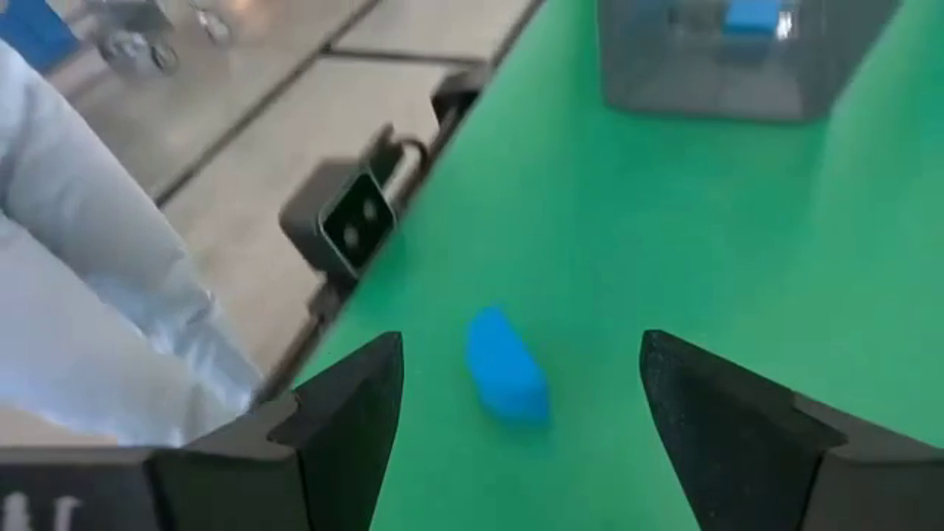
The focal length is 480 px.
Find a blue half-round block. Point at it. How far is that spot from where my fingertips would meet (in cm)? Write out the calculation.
Where the fingertips would meet: at (519, 348), depth ≈ 10.9 cm
Blue half-round block: at (509, 378), depth ≈ 17.1 cm
Ahead = object depth - fingertip depth = 17.1 - 10.9 = 6.2 cm
Right of the fingertips ≈ 0.2 cm
Down from the fingertips ≈ 2.1 cm
Straight-line distance = sqrt(ahead^2 + right^2 + down^2) = sqrt(6.2^2 + 0.2^2 + 2.1^2) = 6.5 cm
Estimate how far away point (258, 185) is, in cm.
160.4
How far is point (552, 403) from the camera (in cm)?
19.2
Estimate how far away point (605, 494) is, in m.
0.168
